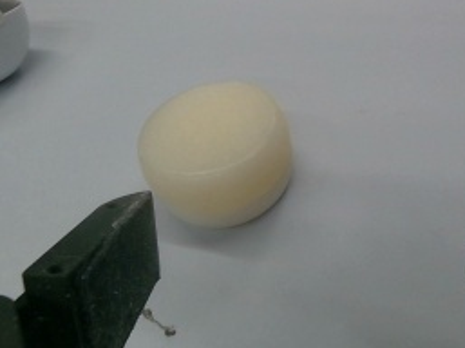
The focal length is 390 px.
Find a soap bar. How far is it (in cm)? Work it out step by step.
Location: (216, 153)
Opposite edges: (147, 179), (288, 132)
Apparent size = √((288 − 147)² + (179 − 132)²) = 149 px
True size ≈ 6.1 cm
Distance from the camera = focal length × true size ÷ apparent size = 390 × 6.1 ÷ 149 = 16.0 cm
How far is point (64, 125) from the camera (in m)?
0.241
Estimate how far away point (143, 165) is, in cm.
16.2
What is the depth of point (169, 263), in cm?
16.6
